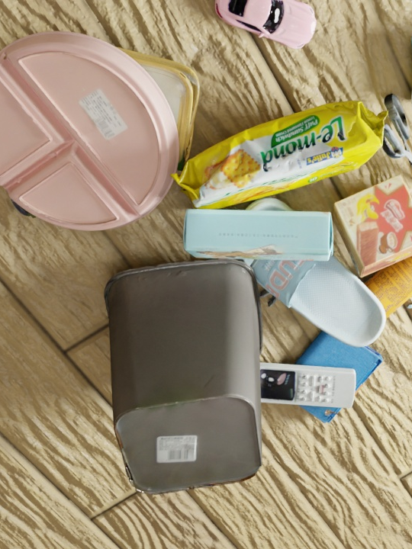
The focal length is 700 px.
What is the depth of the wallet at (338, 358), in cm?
102.6
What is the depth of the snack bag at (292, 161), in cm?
82.8
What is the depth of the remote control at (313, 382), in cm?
100.0
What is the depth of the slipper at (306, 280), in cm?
91.1
